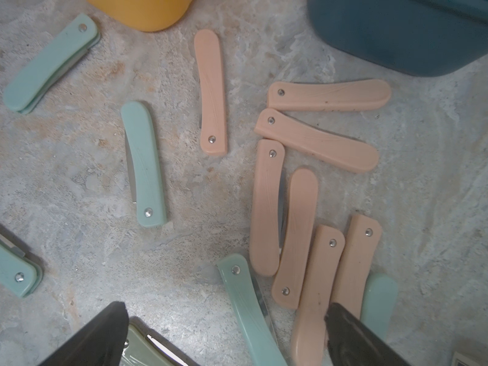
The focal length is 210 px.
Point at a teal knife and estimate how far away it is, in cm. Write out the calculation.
Position in the image: (62, 52)
Edges: (9, 108), (92, 21)
Span in pixels = √((92 − 9)² + (108 − 21)²) = 120 px
Real span ≈ 10.0 cm
Depth = focal length × real span ÷ span in pixels = 210 × 10.0 ÷ 120 = 17.5 cm
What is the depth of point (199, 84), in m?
0.182
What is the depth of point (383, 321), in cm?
15.2
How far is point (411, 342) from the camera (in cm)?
15.9
